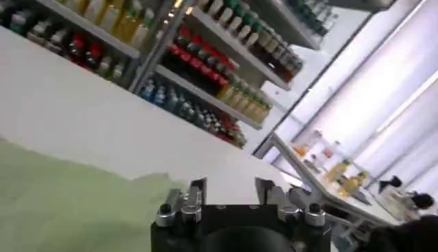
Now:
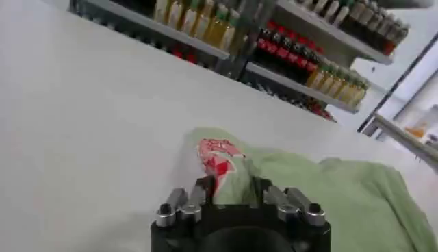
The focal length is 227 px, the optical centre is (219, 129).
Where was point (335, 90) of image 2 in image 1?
[243, 106]
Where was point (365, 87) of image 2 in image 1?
[268, 108]
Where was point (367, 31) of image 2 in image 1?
[272, 59]
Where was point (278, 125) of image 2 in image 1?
[133, 133]
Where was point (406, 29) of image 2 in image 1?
[301, 63]
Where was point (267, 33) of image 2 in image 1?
[182, 40]
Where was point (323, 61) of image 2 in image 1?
[234, 77]
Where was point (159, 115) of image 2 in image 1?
out of view
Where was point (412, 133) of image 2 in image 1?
[297, 152]
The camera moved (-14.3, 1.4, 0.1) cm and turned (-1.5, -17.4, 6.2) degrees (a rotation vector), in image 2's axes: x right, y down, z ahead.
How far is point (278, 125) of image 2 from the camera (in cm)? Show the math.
In image 1: (133, 133)
Lens distortion: small
Without the rotation = (133, 133) rotated by (1.5, 17.4, -6.2) degrees = (206, 132)
Disparity in x = 206 - 278 = -72 px
Pixels from centre = 206 - 219 = -13 px
Depth = (focal length * move right - pixels from centre * move ahead) / disparity = (227 * (-14.3) - (-13) * 0.1) / (-72) = (-3246.1 - (-1.3)) / (-72) = -3244.8 / (-72) = 45.1 cm
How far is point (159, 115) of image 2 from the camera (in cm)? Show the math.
In image 1: out of view, so can't triangulate
Depth ≈ 29.2 cm
